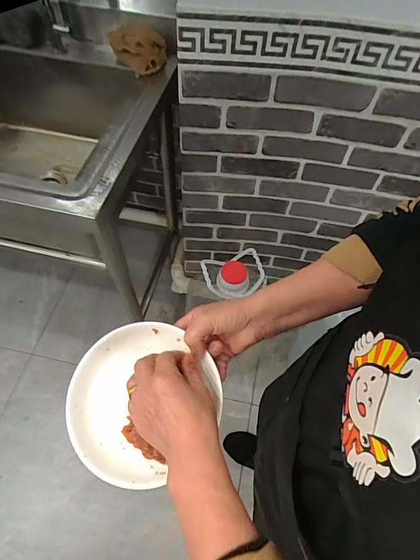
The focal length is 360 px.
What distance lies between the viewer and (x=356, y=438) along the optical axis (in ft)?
0.695

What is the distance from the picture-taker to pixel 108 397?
0.431 metres

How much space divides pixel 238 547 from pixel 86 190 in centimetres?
60.4

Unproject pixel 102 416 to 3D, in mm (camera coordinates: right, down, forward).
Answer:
(-126, 161, 421)

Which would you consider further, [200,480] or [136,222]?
[136,222]

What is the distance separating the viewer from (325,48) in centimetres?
65.4

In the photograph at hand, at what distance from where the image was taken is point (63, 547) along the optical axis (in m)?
0.998

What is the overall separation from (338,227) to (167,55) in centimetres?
67.6

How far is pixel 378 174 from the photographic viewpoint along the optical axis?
86.7 cm

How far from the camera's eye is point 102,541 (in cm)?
101.2

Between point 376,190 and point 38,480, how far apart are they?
4.182 feet

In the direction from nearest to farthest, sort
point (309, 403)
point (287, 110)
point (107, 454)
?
point (309, 403)
point (107, 454)
point (287, 110)

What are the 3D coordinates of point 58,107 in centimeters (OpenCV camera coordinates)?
(-47.8, -54.7, 113.1)

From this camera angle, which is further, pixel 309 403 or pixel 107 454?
pixel 107 454

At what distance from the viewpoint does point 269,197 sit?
1002 millimetres

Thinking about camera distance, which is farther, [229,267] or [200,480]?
[229,267]

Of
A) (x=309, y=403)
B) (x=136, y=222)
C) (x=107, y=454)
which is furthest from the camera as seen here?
(x=136, y=222)

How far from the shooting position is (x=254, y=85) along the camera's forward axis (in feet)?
2.535

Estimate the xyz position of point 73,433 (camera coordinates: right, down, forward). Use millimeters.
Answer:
(-153, 171, 400)

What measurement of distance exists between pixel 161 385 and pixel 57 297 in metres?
1.280

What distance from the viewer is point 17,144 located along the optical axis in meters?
1.162

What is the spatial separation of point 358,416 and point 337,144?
2.472 ft

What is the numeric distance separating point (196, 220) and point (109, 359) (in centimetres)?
73.8
